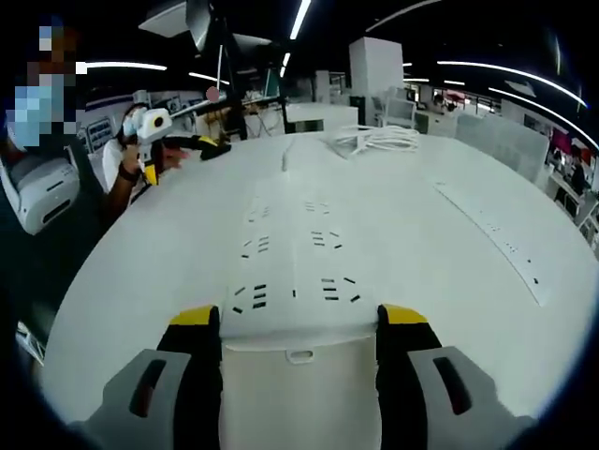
(1) Determine whether pixel x=215, y=225 or pixel x=271, y=307 is closer to the camera.
Solution: pixel x=271, y=307
(2) Does pixel x=341, y=192 appear deeper in the image than pixel x=249, y=235?
Solution: Yes.
(3) Where along the depth axis is pixel x=444, y=295, counting from the camera, in inches? Number only.
Solution: 4.6
(4) Calculate the distance from pixel x=444, y=295 to pixel x=370, y=132. (in inches) Number only.
Solution: 15.9
(5) What's the difference between how far pixel x=364, y=75 is and how far pixel x=370, y=132 is from the camera, in inches? Number only.
Solution: 115.3
